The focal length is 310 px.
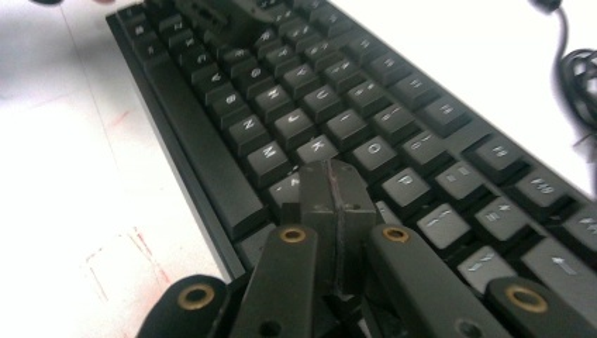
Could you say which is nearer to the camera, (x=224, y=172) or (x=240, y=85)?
(x=224, y=172)

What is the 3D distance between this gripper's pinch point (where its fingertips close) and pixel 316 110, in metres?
0.043

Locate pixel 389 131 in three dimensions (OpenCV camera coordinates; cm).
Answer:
(3.9, -1.6, 13.1)

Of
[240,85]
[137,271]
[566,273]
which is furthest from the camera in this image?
[240,85]

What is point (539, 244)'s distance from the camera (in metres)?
0.102

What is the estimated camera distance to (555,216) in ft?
0.359

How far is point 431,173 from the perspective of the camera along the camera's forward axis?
12.2 cm

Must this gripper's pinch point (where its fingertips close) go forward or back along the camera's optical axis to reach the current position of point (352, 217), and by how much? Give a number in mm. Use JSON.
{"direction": "back", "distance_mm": 38}

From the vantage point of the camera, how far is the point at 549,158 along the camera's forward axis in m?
0.147

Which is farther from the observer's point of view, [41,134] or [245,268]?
[41,134]

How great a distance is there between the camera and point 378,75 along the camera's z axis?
15.3 cm

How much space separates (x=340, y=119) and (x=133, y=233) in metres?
0.105

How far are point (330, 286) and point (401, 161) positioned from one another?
0.070 metres

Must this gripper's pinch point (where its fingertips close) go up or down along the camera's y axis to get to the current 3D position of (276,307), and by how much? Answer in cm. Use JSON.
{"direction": "down", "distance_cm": 1.6}

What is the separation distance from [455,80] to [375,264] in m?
0.152

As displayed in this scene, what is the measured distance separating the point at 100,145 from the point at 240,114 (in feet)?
0.268

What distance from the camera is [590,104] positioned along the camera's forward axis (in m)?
0.153

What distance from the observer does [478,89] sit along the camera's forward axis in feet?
0.567

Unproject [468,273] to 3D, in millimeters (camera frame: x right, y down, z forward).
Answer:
(55, 34, 99)

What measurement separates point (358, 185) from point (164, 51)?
0.147m

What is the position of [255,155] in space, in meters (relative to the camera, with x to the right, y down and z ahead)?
(-0.018, -0.005, 0.130)

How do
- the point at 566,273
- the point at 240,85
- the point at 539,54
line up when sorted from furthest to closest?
the point at 539,54 → the point at 240,85 → the point at 566,273

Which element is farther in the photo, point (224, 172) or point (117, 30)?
point (117, 30)

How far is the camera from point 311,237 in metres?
0.069

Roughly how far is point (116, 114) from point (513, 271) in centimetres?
20.1

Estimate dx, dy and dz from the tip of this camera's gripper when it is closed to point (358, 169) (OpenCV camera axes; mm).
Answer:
(16, -6, 14)

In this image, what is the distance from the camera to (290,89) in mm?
151
